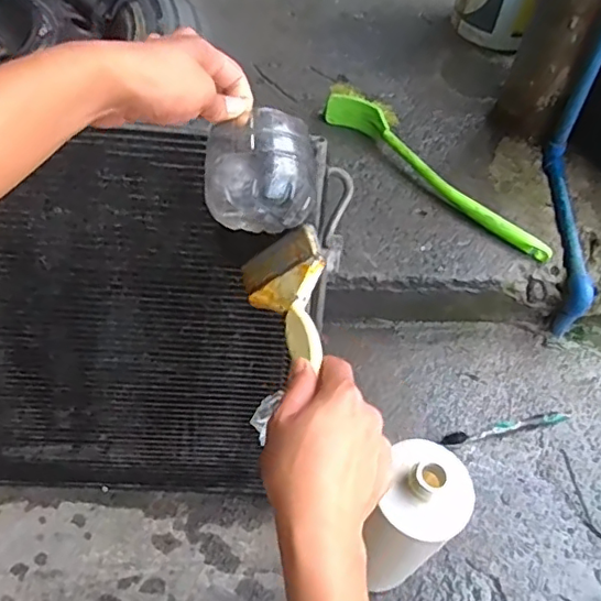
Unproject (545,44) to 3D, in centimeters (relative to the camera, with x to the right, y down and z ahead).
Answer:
(33.0, -34.5, 82.9)

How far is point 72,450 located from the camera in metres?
0.62

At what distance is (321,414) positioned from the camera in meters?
0.37

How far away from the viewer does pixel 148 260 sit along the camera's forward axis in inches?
20.63

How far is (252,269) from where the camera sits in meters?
0.48

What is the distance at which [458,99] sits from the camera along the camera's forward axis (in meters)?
1.00

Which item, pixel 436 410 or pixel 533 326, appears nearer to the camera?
pixel 436 410

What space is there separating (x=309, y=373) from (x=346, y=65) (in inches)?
30.23

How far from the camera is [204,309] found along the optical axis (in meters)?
0.55

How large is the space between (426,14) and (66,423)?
0.99 meters

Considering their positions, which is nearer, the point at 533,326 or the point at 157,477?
the point at 157,477

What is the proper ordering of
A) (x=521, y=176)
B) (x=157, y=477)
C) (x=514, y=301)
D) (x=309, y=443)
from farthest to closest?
(x=521, y=176) > (x=514, y=301) > (x=157, y=477) > (x=309, y=443)

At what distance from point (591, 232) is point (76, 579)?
74.9cm

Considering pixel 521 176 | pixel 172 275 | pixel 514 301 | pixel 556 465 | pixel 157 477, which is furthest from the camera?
pixel 521 176

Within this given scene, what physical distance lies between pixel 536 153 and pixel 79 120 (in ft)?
2.53

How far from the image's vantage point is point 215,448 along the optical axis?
631mm

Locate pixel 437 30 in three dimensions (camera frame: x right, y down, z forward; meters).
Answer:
(0.254, -0.502, 1.142)

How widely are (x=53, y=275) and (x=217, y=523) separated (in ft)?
1.00

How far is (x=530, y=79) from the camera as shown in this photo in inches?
34.49

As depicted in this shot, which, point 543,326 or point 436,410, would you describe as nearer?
point 436,410

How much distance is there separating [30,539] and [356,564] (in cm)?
41.9

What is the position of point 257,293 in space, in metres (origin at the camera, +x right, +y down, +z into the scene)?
(-0.033, -0.006, 0.473)

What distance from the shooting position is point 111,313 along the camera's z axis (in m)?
0.55
